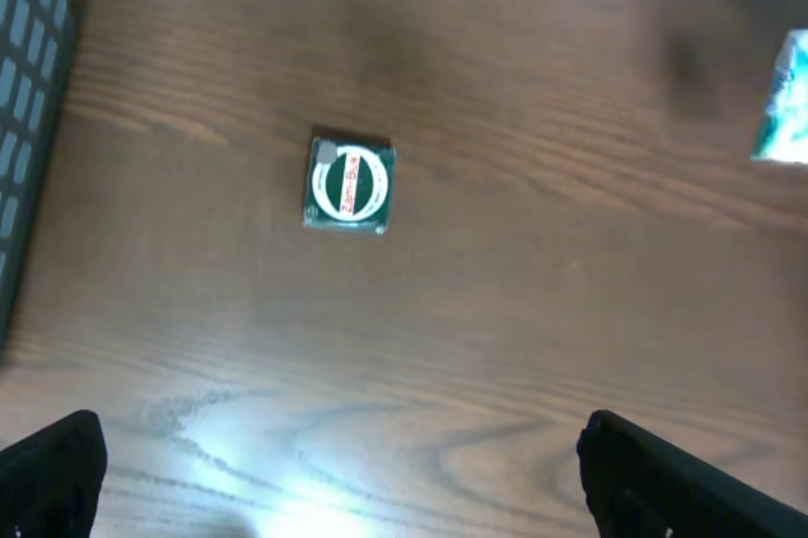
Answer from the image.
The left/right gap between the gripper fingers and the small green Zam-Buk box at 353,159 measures 0.4 in right.
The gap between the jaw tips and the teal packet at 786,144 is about 13.3 in.
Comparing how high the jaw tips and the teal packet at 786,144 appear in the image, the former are lower.
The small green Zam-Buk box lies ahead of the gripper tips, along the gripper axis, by 11.4 in.
